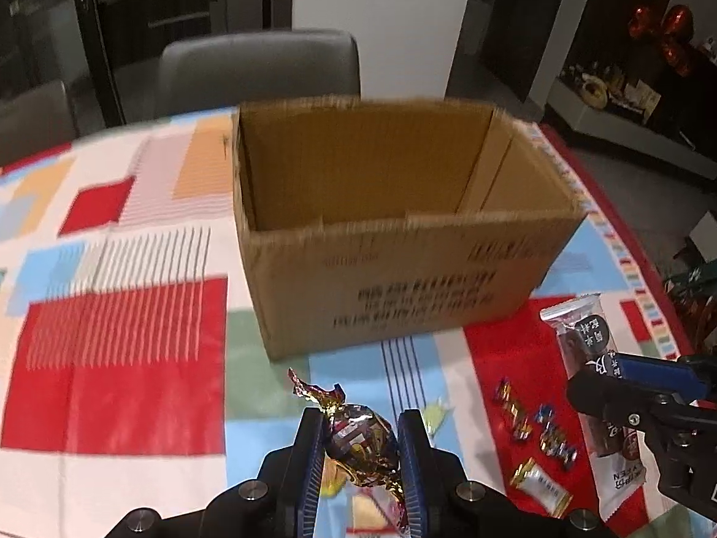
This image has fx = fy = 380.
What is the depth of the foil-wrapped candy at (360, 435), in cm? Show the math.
Actual size ≈ 2.1 cm
Opposite edges: (333, 461), (381, 417)
Size in pixels = √((381 − 333)² + (461 − 417)²) = 65 px
Distance = focal length × actual size / size in pixels = 380 × 2.1 / 65 = 12.3 cm
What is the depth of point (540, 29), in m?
1.85
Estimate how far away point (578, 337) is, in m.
0.14
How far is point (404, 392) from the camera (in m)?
0.31
